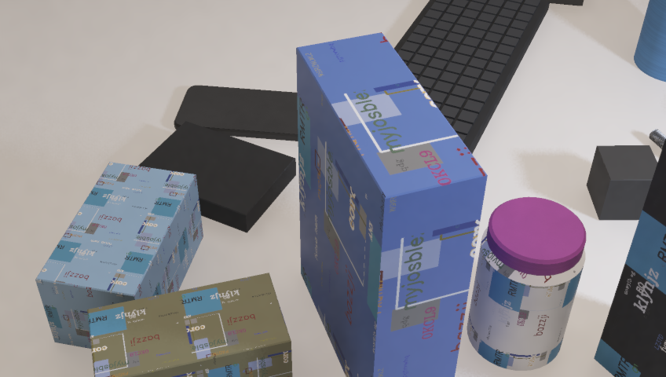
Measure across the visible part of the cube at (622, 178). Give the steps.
True size ≈ 6.5 cm
Opposite edges: (622, 145), (622, 219)
Size in pixels = 219 - 145 = 74 px
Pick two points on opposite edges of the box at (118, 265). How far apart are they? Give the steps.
True size ≈ 15.6 cm
Opposite edges: (69, 344), (177, 172)
Size in pixels = √((177 - 69)² + (344 - 172)²) = 203 px
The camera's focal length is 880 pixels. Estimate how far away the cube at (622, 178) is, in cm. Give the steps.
Depth = focal length × true size / size in pixels = 880 × 6.5 / 74 = 77.3 cm
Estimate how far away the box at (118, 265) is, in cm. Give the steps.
Depth = focal length × true size / size in pixels = 880 × 15.6 / 203 = 67.6 cm
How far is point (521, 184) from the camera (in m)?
0.810
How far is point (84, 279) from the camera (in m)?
0.620
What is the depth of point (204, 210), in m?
0.766
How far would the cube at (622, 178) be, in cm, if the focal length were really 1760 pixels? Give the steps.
Depth = focal length × true size / size in pixels = 1760 × 6.5 / 74 = 154.6 cm
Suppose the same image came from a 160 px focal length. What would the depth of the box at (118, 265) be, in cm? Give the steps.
Depth = focal length × true size / size in pixels = 160 × 15.6 / 203 = 12.3 cm
